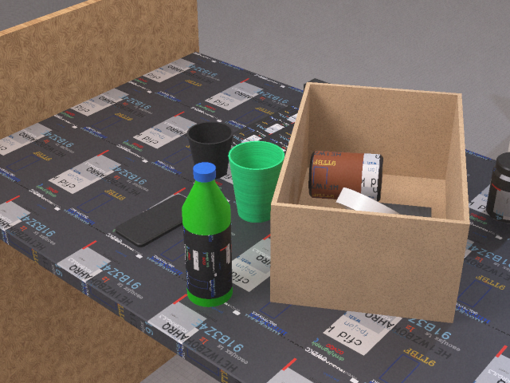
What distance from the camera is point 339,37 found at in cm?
424.6

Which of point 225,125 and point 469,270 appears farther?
point 225,125

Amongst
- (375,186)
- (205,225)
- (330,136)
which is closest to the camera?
(205,225)

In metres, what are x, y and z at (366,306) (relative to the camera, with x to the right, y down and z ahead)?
(0.157, 0.162, 1.166)

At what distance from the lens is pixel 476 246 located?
1301 mm

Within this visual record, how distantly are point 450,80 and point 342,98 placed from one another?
2.55m

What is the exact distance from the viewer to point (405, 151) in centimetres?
144.4

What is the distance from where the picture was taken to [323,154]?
126.9cm

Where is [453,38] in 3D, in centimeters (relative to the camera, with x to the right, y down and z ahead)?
(102.0, -78.3, 422.1)

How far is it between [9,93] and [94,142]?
0.609 feet

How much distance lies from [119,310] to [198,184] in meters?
0.24

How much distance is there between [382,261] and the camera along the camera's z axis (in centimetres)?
111.8

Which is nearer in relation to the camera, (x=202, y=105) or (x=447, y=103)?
(x=447, y=103)

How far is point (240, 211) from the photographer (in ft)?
4.46

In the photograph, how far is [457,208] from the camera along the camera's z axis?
117.2 cm

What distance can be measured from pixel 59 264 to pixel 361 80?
2744 mm

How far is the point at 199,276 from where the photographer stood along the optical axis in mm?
1157
